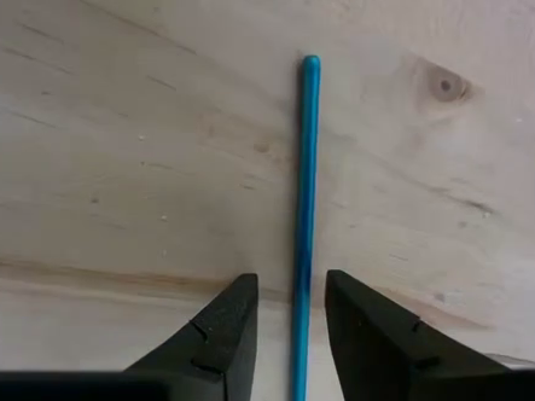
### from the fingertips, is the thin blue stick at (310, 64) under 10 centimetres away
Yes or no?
Yes

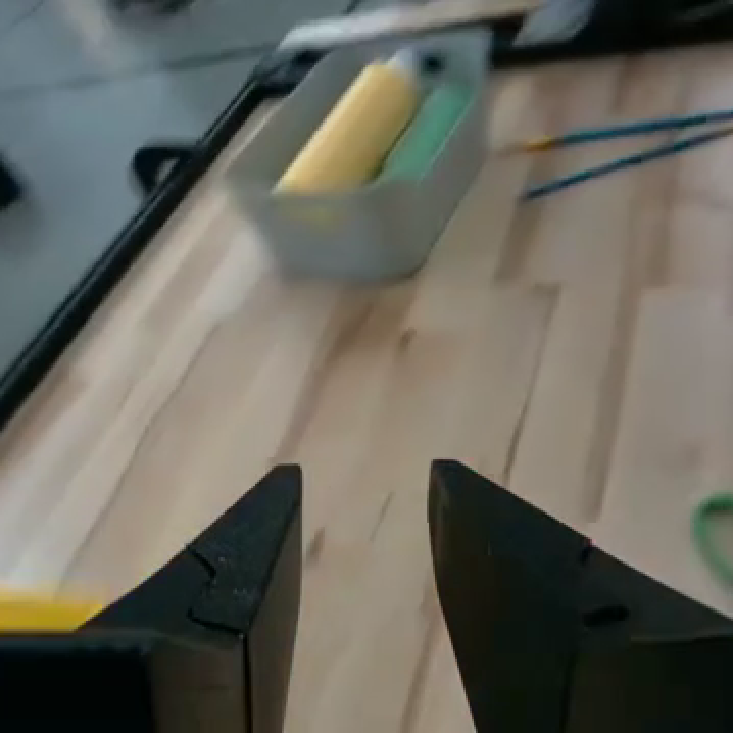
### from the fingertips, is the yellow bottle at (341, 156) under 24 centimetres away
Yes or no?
No

